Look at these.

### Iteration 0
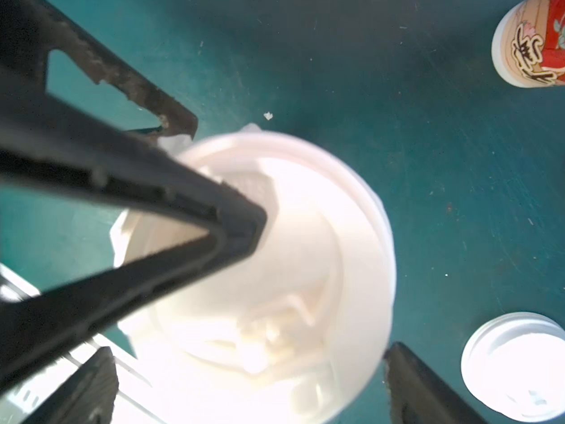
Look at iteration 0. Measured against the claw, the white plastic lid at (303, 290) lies right.

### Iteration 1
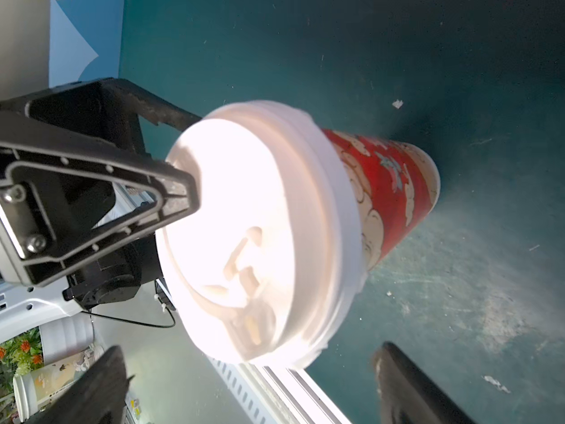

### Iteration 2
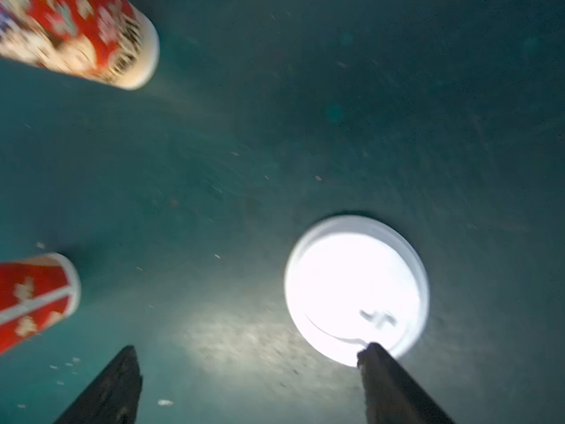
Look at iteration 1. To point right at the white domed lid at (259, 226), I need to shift 0 cm right and 4 cm up.
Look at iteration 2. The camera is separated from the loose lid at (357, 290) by 19 cm.
